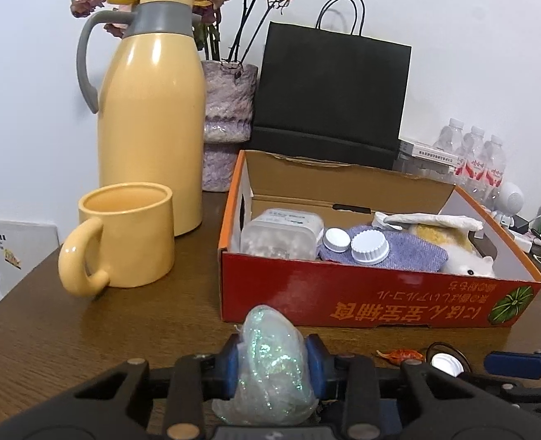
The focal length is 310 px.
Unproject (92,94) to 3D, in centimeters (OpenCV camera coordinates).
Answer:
(-19.8, -15.0, 28.5)

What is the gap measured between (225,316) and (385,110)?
43.8 cm

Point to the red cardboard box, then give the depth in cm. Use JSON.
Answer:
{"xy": [378, 306], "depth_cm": 22.5}

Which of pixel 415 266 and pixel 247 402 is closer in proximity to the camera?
pixel 247 402

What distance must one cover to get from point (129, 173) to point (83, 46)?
6.55 inches

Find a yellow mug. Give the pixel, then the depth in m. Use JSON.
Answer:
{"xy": [130, 235], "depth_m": 0.244}

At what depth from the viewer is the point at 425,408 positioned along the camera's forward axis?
58 mm

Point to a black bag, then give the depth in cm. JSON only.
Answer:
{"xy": [332, 95], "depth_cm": 49.2}

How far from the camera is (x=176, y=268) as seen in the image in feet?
0.994

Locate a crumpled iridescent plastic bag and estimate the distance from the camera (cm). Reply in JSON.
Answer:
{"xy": [272, 384], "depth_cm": 11.2}

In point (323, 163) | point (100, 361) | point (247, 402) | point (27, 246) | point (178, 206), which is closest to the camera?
point (247, 402)

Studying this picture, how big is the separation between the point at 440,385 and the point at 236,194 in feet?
0.770

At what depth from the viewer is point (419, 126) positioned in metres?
0.597

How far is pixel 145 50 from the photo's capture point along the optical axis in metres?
0.286

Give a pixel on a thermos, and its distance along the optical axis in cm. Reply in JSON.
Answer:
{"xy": [150, 136], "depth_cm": 31.4}

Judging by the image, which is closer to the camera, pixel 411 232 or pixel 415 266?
pixel 415 266

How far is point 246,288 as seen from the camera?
0.214 meters

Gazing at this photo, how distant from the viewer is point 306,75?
486mm

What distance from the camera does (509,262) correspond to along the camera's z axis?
0.279m

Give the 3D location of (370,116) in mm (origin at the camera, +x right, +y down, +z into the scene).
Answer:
(171, -184, 494)

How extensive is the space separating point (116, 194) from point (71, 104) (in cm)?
52.4

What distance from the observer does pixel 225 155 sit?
54.0 cm
